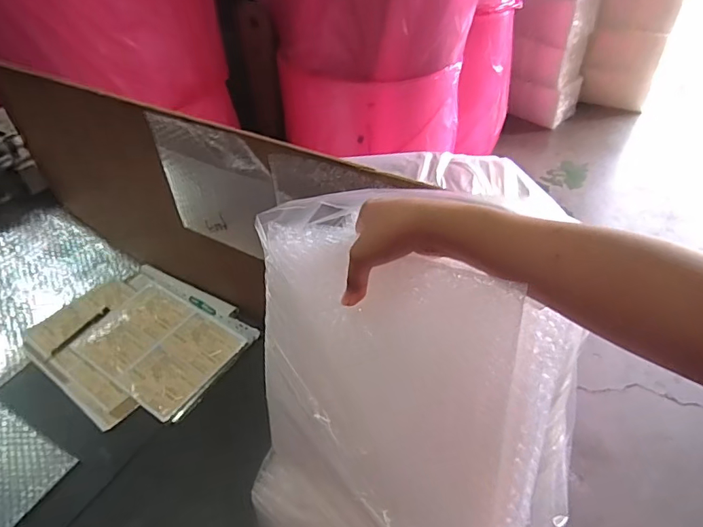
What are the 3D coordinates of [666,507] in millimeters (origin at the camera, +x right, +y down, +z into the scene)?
(919, 711, 1333)

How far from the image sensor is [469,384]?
33.4 cm

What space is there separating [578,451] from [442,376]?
4.342ft

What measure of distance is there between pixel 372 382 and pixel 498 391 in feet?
0.339

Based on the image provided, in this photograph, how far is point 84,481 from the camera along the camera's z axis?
2.673ft

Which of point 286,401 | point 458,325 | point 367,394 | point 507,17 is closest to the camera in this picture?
point 458,325

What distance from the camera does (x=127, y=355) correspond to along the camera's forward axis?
0.991 meters

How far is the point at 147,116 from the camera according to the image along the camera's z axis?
783 mm

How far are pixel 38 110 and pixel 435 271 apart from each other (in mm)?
983

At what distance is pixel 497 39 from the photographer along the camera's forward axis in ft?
7.117

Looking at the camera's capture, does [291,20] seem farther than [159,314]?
Yes

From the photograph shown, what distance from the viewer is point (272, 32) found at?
185.8 cm

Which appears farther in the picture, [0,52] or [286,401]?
[0,52]

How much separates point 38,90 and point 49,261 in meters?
0.385

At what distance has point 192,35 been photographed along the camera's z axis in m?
1.420

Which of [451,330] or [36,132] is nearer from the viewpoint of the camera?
[451,330]

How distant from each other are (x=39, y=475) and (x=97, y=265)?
483mm

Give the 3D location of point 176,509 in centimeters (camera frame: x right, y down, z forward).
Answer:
(-27.3, 38.6, 76.8)

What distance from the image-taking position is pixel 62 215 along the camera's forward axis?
121.4 cm

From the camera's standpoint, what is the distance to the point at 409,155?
3.952ft

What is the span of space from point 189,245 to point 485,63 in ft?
5.838

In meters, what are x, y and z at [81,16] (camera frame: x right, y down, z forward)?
(-0.646, -0.594, 1.193)

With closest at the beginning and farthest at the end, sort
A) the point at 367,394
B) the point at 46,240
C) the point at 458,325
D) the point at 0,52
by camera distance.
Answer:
the point at 458,325 < the point at 367,394 < the point at 46,240 < the point at 0,52
